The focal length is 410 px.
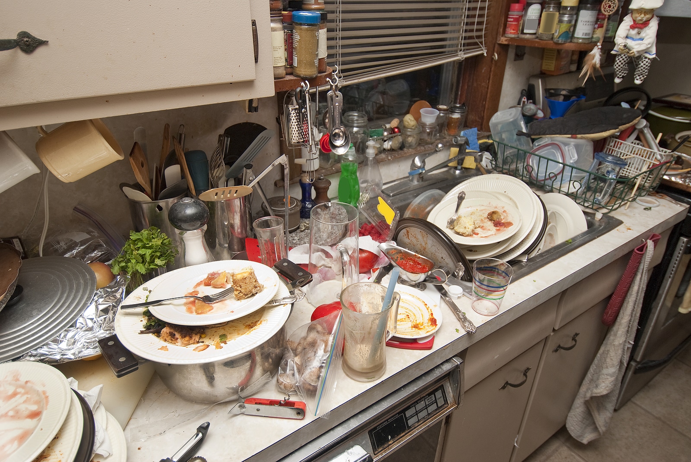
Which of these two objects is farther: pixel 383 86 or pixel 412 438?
pixel 383 86

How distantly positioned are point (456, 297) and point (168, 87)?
79 centimetres

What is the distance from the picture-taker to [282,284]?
843mm

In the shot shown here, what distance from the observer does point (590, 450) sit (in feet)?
5.65

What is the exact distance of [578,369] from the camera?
1545mm

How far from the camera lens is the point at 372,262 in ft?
3.69

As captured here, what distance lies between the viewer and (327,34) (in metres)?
1.23

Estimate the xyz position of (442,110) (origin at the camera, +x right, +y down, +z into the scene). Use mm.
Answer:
(403, -499, 1688)

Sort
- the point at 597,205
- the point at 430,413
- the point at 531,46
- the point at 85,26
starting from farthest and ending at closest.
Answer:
the point at 531,46, the point at 597,205, the point at 430,413, the point at 85,26

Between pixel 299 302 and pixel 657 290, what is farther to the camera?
pixel 657 290

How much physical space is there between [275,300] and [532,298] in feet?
2.22

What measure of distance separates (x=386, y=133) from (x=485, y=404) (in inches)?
38.3

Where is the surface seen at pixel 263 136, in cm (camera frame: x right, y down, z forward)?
(-21, -24, 105)

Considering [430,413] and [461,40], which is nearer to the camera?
[430,413]

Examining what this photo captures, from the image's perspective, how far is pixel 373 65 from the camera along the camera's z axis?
1.42 meters

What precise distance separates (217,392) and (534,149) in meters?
1.44

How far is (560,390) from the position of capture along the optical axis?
1519mm

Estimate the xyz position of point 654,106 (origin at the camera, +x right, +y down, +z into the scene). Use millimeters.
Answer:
(1387, -559, 1833)

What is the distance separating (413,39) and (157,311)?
1.26m

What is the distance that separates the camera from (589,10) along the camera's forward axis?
56.1 inches

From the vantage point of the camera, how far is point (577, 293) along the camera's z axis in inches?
49.8

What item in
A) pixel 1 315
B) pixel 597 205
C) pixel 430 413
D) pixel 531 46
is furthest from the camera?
pixel 531 46

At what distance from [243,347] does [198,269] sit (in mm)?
251
